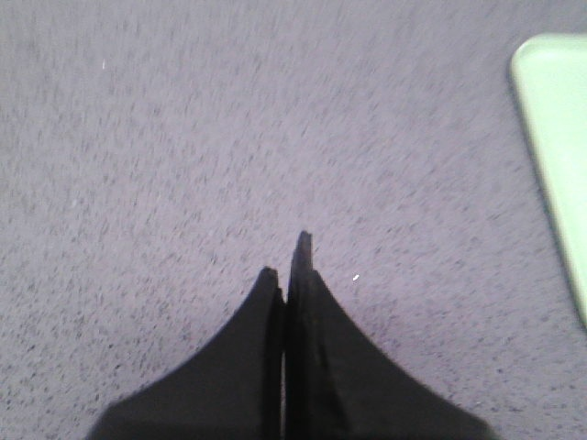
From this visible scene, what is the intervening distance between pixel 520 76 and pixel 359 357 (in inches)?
14.71

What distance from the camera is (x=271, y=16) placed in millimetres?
422

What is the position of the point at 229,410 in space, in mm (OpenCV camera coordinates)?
(-8, 27, 59)

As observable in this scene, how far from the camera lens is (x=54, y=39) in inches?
15.94

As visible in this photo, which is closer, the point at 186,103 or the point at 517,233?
the point at 517,233

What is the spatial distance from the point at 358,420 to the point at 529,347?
0.865 feet

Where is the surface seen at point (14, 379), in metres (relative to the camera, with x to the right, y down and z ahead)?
(-0.164, 0.106, 0.265)

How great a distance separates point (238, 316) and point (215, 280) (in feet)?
0.683

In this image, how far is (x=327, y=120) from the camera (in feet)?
1.193

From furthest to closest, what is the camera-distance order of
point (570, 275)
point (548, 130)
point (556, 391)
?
point (548, 130) → point (570, 275) → point (556, 391)

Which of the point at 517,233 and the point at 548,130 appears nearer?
the point at 517,233

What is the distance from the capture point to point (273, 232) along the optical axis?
1.027 feet

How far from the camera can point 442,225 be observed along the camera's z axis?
0.316 meters

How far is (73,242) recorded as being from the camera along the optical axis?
12.15 inches

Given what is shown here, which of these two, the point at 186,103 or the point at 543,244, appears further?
the point at 186,103

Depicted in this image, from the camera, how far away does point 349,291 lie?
29.2cm

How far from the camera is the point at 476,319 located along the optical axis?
28.4cm

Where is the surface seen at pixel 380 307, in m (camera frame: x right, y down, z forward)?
(0.055, 0.069, 0.287)

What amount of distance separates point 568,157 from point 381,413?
35.2 cm

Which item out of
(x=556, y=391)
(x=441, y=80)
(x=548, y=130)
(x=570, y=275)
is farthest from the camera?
(x=441, y=80)

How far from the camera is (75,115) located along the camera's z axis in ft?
1.192

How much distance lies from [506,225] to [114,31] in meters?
0.367

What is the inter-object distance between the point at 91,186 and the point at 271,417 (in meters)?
0.302
